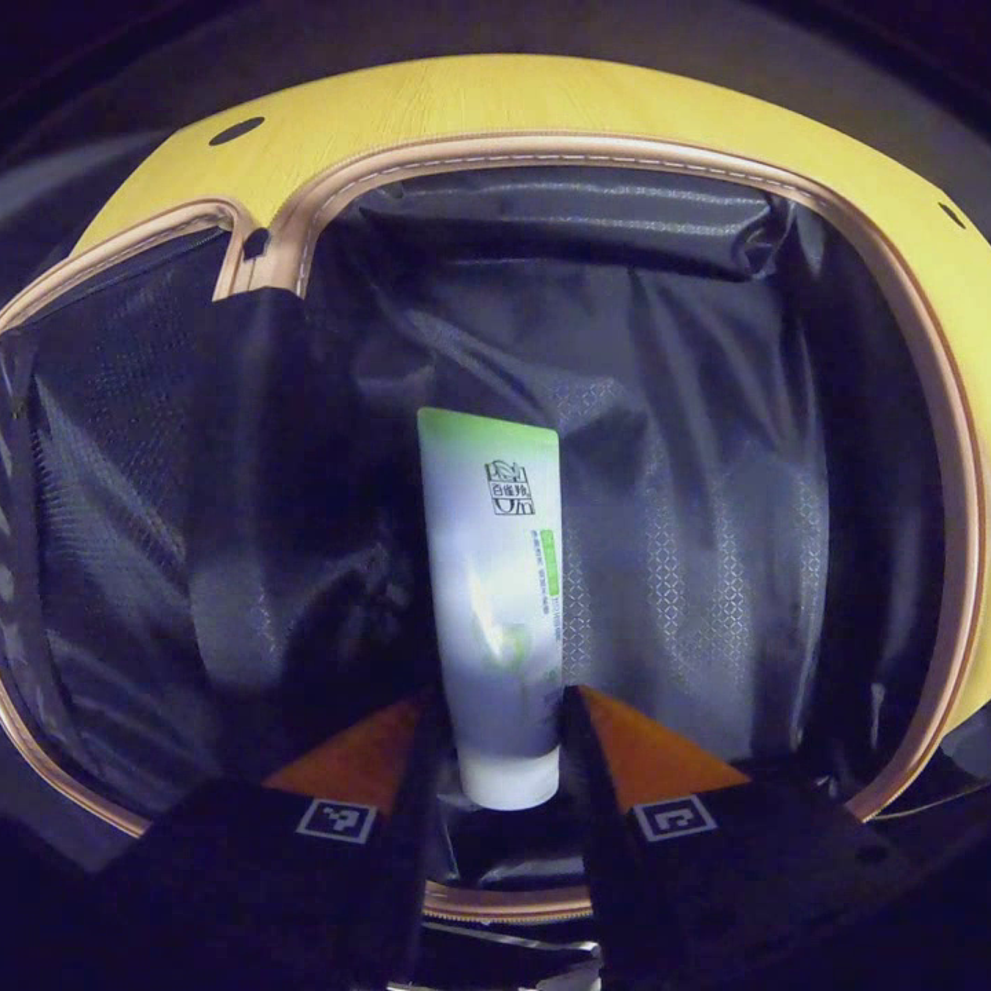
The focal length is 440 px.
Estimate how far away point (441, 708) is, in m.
0.125
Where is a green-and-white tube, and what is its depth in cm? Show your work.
Pixel: (492, 580)
Opposite edges: (433, 611), (562, 606)
Size in pixels = √((562 − 433)² + (611 − 606)²) = 129 px
True size ≈ 3.4 cm
Depth = focal length × true size ÷ size in pixels = 440 × 3.4 ÷ 129 = 11.6 cm
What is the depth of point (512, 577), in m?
0.109
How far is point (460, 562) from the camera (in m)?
0.108
